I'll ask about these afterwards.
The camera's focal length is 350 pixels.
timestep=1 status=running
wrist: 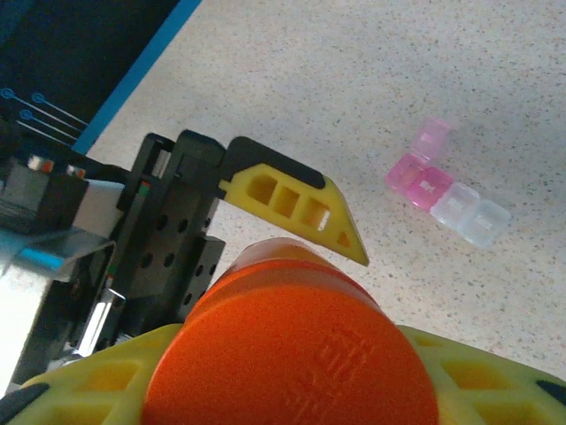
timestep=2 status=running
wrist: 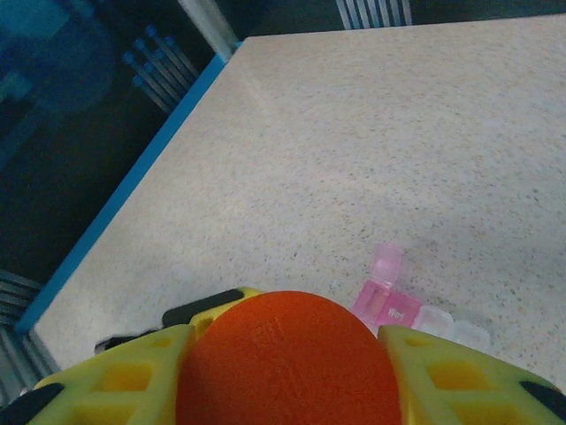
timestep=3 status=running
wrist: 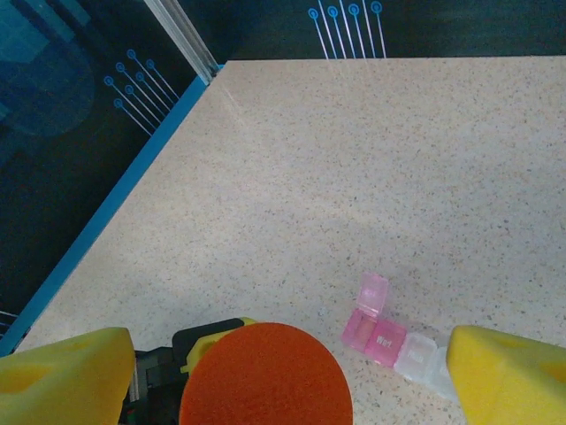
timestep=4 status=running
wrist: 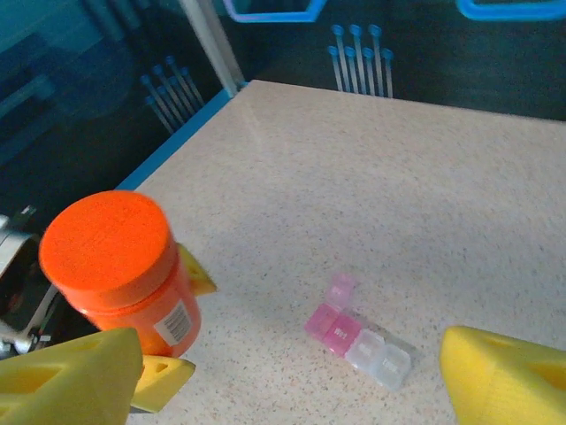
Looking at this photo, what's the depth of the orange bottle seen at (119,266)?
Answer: 135 mm.
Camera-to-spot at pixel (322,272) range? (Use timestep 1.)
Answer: It's about 69 mm away.
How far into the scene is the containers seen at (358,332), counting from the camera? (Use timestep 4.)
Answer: It's 372 mm away.
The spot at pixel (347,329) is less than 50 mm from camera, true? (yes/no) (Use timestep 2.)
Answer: No.
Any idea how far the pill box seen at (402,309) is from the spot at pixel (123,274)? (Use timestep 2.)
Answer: Straight line: 434 mm.
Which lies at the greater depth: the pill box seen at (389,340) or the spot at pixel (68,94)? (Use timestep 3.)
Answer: The more distant is the spot at pixel (68,94).
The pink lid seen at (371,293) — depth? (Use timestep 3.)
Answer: 343 mm from the camera.
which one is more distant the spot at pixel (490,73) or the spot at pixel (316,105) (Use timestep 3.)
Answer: The spot at pixel (316,105) is deeper.
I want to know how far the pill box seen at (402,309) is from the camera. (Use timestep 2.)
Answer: Its depth is about 313 mm.
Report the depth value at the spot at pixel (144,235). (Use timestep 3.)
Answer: Estimated at 583 mm.
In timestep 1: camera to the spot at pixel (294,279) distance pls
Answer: Estimated at 63 mm.
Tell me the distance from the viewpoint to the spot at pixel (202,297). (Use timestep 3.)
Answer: It's 470 mm away.
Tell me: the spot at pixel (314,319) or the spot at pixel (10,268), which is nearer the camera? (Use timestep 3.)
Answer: The closer one is the spot at pixel (314,319).
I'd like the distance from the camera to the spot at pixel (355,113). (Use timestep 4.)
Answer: The spot at pixel (355,113) sits about 644 mm away.
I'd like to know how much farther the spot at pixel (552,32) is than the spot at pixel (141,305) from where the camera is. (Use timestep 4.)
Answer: 272 mm, approximately.
